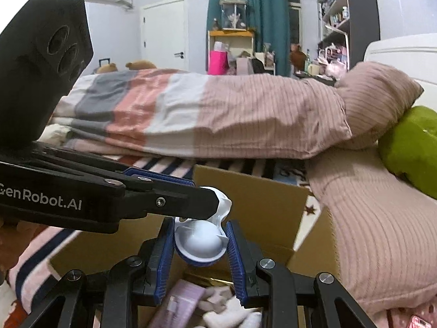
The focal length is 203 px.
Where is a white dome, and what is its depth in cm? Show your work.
Location: (201, 240)
Opposite edges: (174, 224), (222, 227)
Size in the image = √((222 - 174)² + (227 - 224)²) = 48 px
Real size ≈ 2.7 cm
Distance from the camera = focal length × real size / size in the image = 203 × 2.7 / 48 = 11.4 cm
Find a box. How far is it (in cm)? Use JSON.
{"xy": [263, 198], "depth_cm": 20.1}
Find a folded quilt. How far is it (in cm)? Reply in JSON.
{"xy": [198, 113], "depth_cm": 56.8}
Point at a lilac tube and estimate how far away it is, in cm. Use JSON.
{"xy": [178, 307], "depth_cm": 20.1}
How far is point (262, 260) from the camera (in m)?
0.08
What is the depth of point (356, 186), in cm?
33.6
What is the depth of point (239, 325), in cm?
19.3
